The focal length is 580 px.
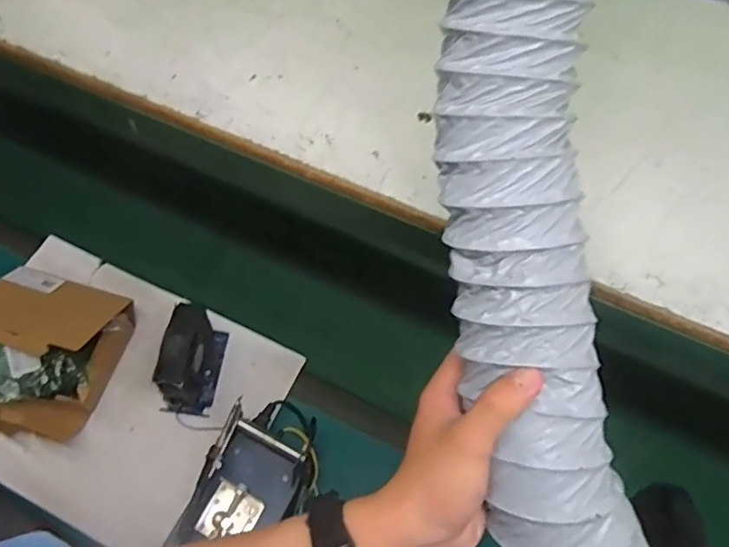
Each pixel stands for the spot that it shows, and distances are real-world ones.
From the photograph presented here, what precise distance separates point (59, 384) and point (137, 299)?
0.188 metres

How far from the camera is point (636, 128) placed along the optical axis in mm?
530

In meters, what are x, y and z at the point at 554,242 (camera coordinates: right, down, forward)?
(0.104, -0.017, 0.329)

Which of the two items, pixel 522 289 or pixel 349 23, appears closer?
pixel 522 289

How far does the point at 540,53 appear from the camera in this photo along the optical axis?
0.309 metres

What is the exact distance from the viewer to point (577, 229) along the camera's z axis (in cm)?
33.7

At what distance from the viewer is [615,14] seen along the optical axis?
612mm

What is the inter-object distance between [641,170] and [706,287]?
0.368 ft

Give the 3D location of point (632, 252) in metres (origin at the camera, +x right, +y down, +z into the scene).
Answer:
(0.204, -0.016, 0.461)

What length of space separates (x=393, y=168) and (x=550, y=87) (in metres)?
0.188

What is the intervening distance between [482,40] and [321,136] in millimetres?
212

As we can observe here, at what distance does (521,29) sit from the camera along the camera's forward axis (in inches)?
12.04

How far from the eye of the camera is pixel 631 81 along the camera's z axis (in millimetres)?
563

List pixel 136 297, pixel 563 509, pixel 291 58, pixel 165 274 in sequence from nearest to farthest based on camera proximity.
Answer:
pixel 563 509 < pixel 291 58 < pixel 136 297 < pixel 165 274

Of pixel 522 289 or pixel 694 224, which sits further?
pixel 694 224

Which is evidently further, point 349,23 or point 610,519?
point 349,23

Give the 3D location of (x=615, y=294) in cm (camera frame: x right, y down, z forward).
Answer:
(18.4, 1.5, 44.3)

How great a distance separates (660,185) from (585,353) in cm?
22.6

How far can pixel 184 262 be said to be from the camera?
3.746 ft

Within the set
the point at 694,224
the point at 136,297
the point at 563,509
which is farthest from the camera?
the point at 136,297

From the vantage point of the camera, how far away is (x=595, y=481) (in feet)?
1.105

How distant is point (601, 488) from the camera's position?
1.111 feet

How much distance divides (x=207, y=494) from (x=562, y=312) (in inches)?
21.83
